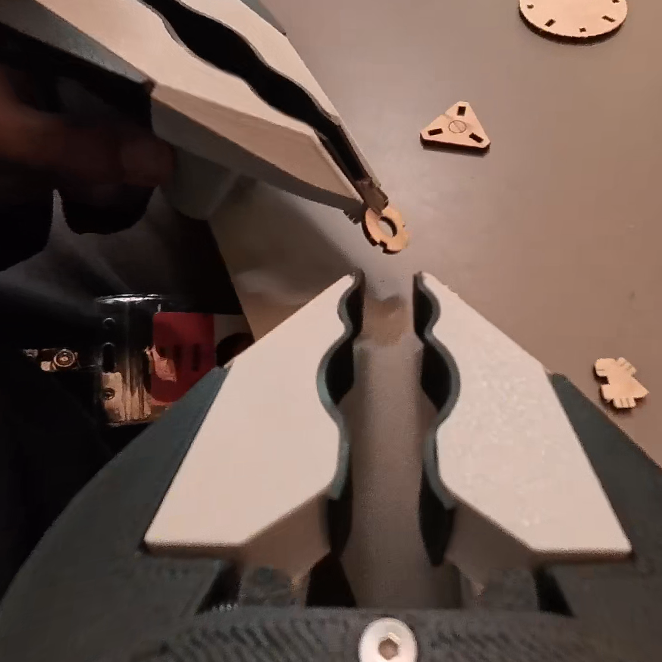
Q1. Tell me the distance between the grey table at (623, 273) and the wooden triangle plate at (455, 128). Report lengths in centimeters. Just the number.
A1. 9.3

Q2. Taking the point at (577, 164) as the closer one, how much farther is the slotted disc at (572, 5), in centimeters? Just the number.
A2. 4.0

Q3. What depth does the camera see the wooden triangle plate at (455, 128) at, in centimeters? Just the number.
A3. 20.0

